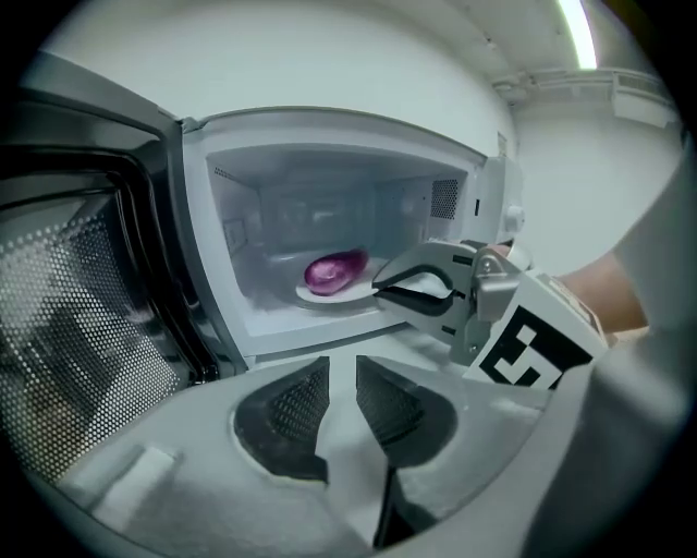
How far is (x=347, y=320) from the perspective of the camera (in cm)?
19.3

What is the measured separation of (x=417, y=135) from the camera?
12.6cm

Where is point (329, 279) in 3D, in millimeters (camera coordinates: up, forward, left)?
(-4, 188, 18)

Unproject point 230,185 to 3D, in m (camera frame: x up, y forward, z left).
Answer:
(0.104, 0.152, 0.132)

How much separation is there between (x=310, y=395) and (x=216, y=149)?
188 millimetres

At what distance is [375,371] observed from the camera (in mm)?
85

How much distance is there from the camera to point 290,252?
404mm

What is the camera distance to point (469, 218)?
0.191 meters

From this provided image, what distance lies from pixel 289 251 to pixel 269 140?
12.50 inches

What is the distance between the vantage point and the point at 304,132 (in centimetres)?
10.3

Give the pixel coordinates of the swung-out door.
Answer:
[76,326]

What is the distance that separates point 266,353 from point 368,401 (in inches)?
5.43

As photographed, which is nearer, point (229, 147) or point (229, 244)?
point (229, 147)

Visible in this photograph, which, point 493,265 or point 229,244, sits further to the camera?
point 229,244

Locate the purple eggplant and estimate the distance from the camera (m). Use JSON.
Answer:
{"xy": [332, 270], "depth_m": 0.191}

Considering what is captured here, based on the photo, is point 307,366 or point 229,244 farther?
point 229,244

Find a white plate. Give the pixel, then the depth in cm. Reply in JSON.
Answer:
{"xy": [323, 294], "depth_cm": 19.6}

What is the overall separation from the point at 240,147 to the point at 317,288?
155mm

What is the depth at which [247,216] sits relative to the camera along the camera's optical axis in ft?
0.968

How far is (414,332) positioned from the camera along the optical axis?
0.232 metres
